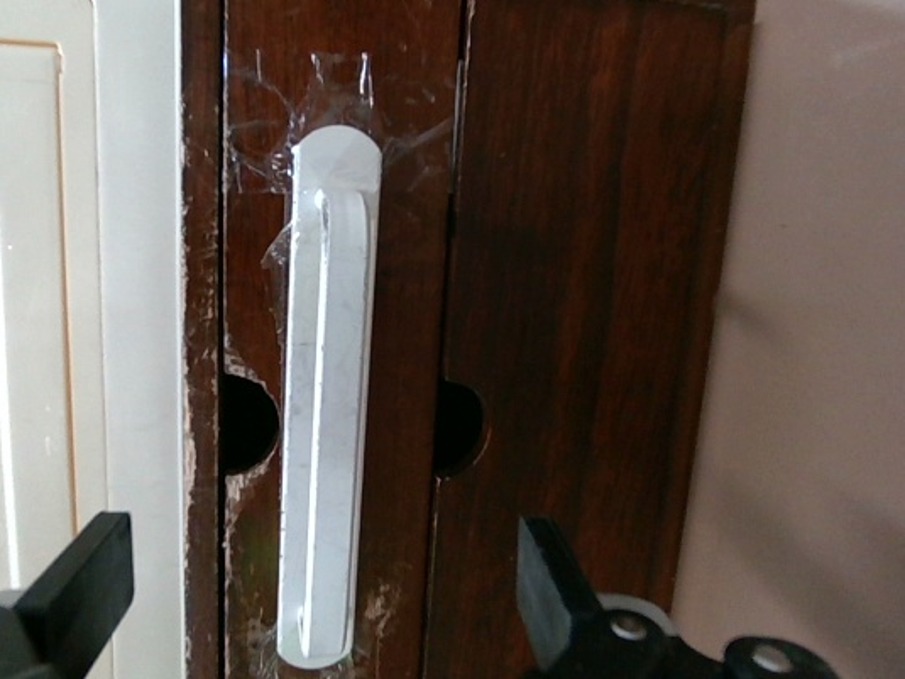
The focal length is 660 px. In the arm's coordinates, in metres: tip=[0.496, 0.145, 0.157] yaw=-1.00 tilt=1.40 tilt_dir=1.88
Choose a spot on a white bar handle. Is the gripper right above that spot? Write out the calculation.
White bar handle: at (330, 408)
Where the gripper would land: (883, 460)
Error right in the image ≈ -0.046 m
Error up in the image ≈ 0.015 m
Image right, in the arm's axes = (cos(yaw), sin(yaw)) = (cos(-1.00), sin(-1.00)) = (0.540, -0.841)
Image up, in the arm's axes = (-sin(yaw), cos(yaw)) = (0.841, 0.540)
Move = error right × image right + error up × image up = -0.046 × (0.540, -0.841) + 0.015 × (0.841, 0.540) = (-0.012, 0.047) m
Target = tip + move = (0.496, 0.145) + (-0.012, 0.047) = (0.484, 0.192) m
Length of the move = √((-0.012)² + 0.047²) = 0.049 m
Lined up (within 0.02 m)? 0.049 ≥ 0.02, so no
